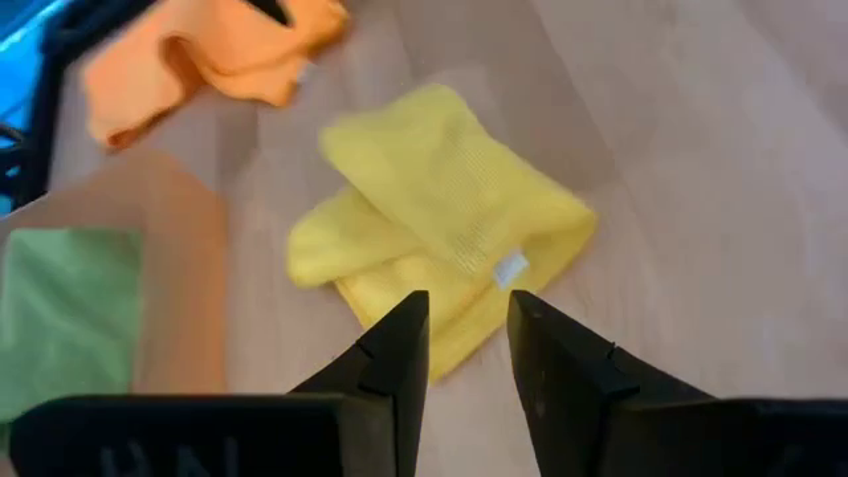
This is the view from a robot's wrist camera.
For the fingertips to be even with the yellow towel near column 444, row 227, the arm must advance 10.8 cm.
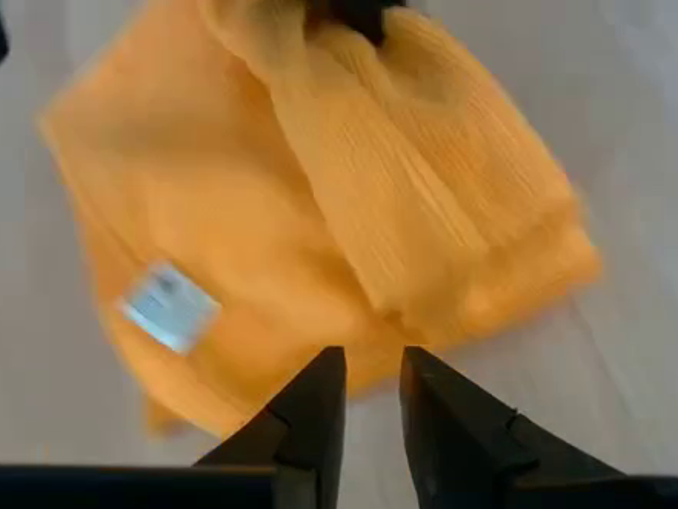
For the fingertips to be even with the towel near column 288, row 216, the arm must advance 5.7 cm.
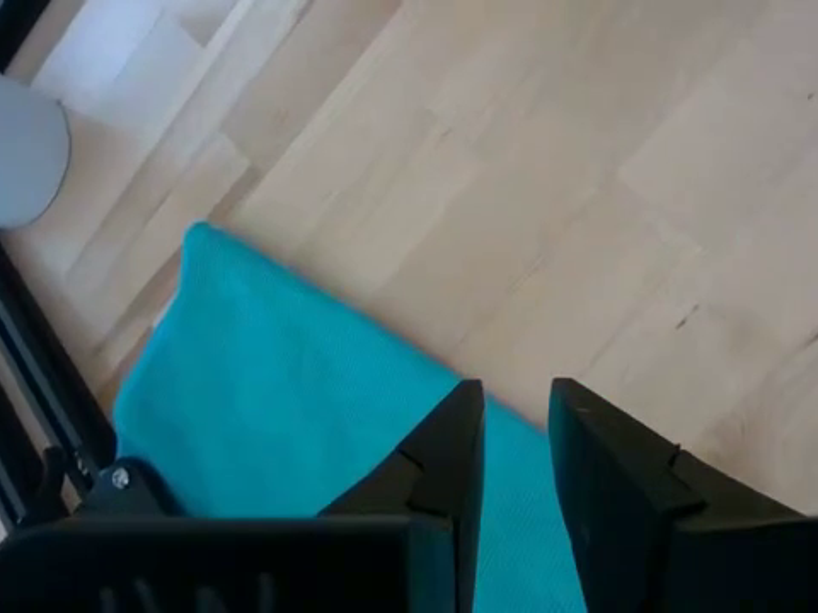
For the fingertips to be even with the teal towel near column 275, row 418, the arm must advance 13.3 cm.
